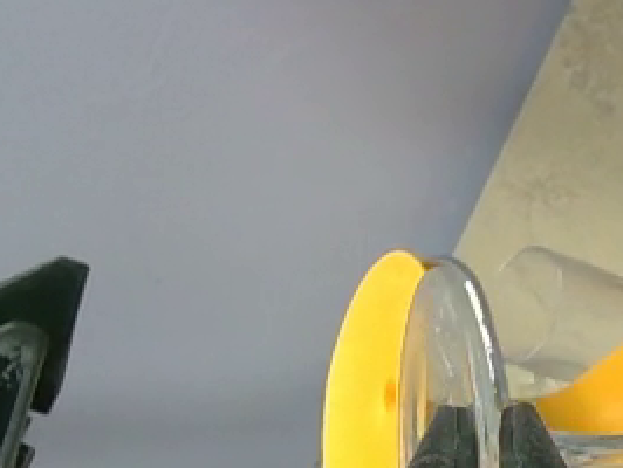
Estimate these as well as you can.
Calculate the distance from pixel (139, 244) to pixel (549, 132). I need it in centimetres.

roughly 35.0 centimeters

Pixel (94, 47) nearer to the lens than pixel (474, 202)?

yep

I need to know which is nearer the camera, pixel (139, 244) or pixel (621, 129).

pixel (621, 129)

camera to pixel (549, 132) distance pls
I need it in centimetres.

roughly 76.4 centimeters

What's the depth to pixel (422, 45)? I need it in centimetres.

roughly 80.9 centimeters

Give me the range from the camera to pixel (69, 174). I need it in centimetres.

roughly 75.9 centimeters

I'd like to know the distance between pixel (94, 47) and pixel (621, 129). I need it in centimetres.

roughly 39.8 centimeters

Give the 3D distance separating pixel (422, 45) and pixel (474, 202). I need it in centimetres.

roughly 15.9 centimeters

